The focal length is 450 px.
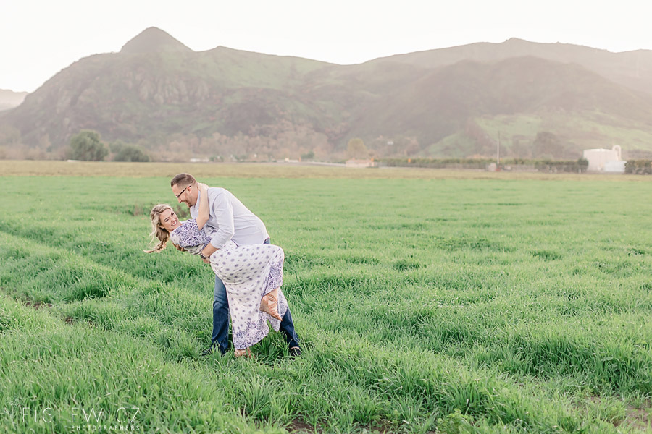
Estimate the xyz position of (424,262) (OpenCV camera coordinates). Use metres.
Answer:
(2.14, 0.98, 9.65)

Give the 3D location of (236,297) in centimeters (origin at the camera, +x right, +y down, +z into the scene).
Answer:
(-97, 87, 483)

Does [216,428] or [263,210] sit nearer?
[216,428]

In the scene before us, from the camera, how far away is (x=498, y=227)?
609 inches

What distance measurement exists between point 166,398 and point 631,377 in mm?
4429

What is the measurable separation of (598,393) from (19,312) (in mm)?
7068

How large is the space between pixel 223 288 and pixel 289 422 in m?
1.87

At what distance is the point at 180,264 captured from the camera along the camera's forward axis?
30.8ft

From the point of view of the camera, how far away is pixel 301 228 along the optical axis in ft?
49.3

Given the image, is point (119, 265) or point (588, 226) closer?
point (119, 265)

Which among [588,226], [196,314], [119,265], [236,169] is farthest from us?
[236,169]

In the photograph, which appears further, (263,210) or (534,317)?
(263,210)

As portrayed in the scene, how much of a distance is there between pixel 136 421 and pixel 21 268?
775 centimetres

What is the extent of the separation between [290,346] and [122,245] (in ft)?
25.1

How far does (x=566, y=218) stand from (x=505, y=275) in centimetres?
1173

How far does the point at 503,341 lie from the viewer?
5332 mm

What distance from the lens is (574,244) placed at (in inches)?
474

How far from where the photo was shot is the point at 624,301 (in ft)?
22.1

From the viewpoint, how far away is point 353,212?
65.5 feet

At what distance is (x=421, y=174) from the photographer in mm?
68000

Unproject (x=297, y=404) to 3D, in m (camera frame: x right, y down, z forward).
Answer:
(-0.26, 1.72, 4.09)

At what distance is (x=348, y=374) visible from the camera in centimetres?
448

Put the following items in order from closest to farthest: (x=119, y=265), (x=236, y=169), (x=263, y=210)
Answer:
(x=119, y=265) < (x=263, y=210) < (x=236, y=169)
